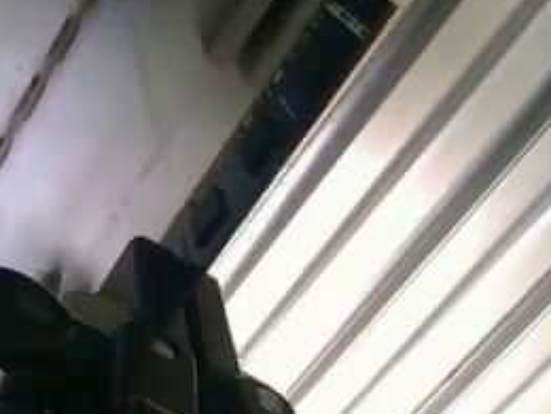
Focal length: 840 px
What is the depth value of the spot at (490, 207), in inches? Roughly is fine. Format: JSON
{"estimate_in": 9}
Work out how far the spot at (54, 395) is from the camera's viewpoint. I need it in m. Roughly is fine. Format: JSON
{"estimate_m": 0.10}
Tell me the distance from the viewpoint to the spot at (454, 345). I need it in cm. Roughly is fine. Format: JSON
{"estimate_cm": 25}
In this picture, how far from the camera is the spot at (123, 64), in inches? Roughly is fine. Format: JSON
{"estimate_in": 8}
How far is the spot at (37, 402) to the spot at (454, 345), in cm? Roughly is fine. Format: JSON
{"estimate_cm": 17}
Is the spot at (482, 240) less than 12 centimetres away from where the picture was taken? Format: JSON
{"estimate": false}
